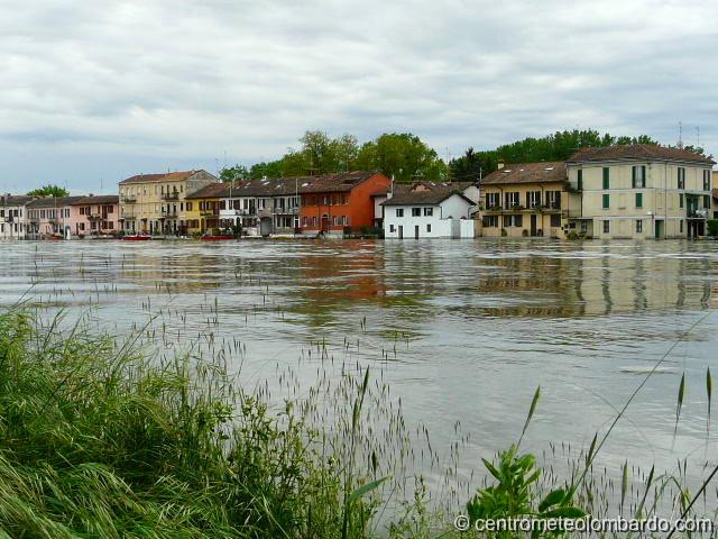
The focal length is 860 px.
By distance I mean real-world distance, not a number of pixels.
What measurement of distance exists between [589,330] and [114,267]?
82.2 ft

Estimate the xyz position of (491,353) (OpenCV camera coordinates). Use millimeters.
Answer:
(1861, 1170, 12039)

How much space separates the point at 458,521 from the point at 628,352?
7448 millimetres

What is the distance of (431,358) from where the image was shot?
11609 mm

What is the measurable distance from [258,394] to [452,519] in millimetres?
3595

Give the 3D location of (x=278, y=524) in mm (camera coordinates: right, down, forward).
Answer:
(-463, 1472, 4961)

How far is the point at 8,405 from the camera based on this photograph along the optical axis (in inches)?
254

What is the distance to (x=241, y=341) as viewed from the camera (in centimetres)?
1295

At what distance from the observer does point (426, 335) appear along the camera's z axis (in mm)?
13867

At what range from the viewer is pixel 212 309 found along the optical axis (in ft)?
57.7

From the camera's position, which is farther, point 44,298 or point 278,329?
point 44,298

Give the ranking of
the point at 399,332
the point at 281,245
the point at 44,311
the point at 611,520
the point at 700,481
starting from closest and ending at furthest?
the point at 611,520
the point at 700,481
the point at 399,332
the point at 44,311
the point at 281,245

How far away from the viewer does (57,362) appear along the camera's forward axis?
8227 mm

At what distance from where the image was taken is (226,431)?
24.2ft

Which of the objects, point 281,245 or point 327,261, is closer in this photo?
point 327,261

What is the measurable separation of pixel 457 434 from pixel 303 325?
24.9 ft

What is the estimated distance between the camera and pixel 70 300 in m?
19.3

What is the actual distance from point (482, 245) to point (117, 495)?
212ft

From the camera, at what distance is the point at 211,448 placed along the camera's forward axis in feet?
20.0

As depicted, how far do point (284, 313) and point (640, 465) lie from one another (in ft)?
35.5

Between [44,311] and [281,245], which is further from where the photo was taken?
[281,245]

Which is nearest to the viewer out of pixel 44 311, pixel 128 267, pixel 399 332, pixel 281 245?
pixel 399 332

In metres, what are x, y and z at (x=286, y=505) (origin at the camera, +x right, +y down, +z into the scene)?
(-0.45, 1.46, 5.33)
